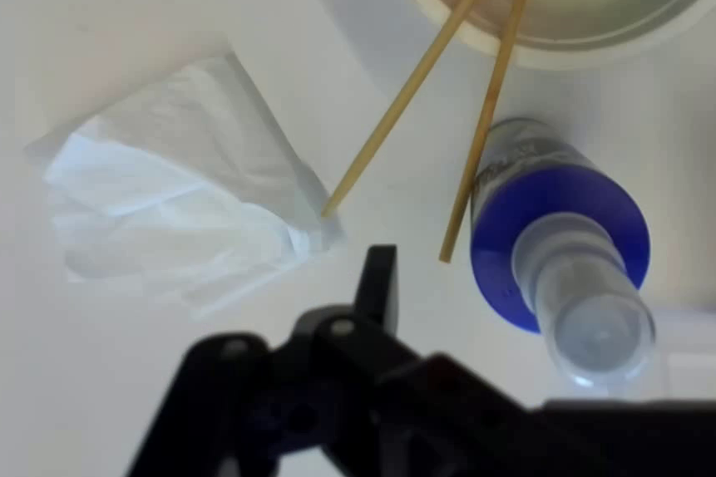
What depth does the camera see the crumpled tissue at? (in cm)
28.6 cm

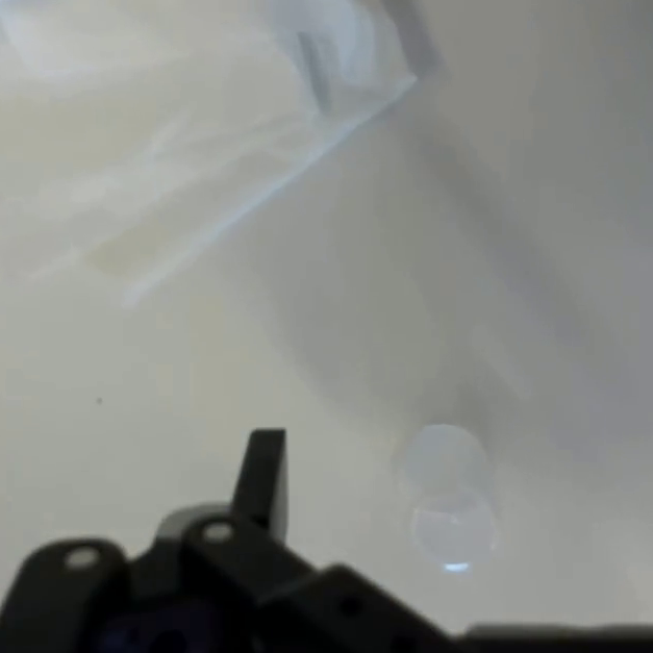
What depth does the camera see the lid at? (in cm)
19.9 cm

